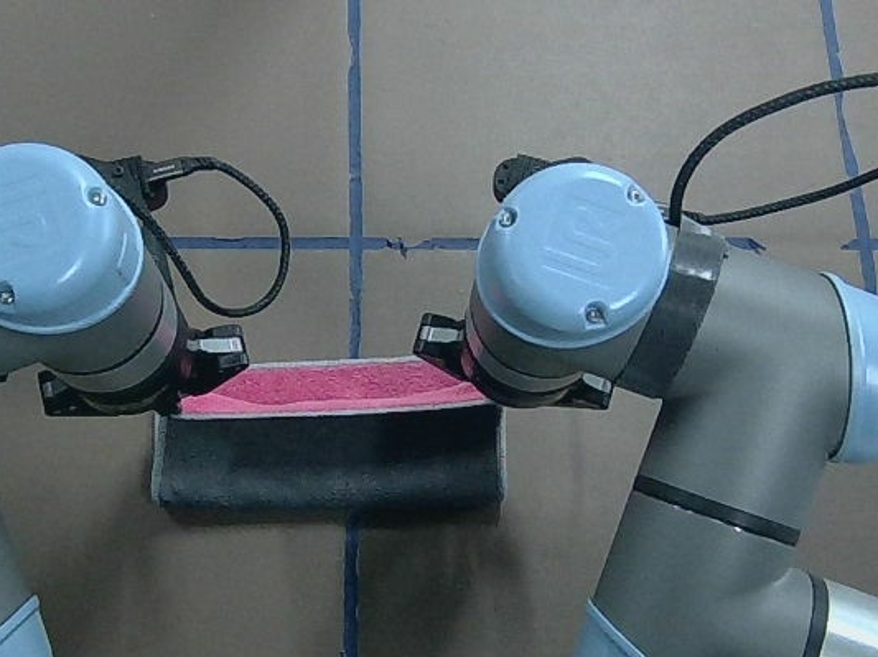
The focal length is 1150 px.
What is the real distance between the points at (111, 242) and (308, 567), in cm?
38.9
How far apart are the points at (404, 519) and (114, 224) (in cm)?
40.5
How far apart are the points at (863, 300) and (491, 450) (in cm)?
35.5
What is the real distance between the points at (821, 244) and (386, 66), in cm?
37.7
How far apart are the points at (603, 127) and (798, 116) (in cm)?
16.0
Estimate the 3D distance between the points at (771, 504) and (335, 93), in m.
0.577
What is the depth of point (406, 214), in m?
0.905
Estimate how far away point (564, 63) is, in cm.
96.0
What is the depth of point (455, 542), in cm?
81.4
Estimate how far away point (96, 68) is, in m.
0.950
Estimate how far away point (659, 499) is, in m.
0.499
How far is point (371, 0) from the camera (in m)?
0.978
